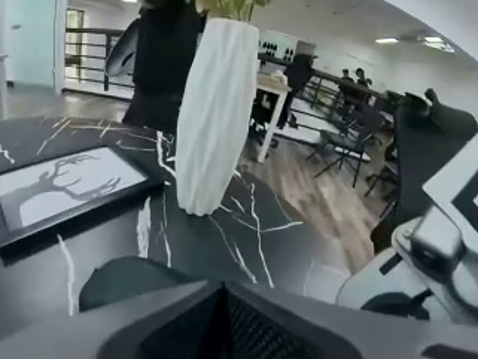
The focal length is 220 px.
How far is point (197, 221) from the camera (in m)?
0.26
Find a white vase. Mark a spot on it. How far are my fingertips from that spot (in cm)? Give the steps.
Where the fingertips would meet: pixel (232, 275), depth: about 11.0 cm
White vase: pixel (221, 84), depth: about 18.7 cm
Forward = object depth - fingertip depth = 18.7 - 11.0 = 7.7 cm
Right of the fingertips: about -0.4 cm
Down from the fingertips: about -13.1 cm
Distance = sqrt(forward^2 + right^2 + down^2) = sqrt(7.7^2 + (-0.4)^2 + (-13.1)^2) = 15.2 cm
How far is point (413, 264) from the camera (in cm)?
10.1
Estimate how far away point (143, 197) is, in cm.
27.8
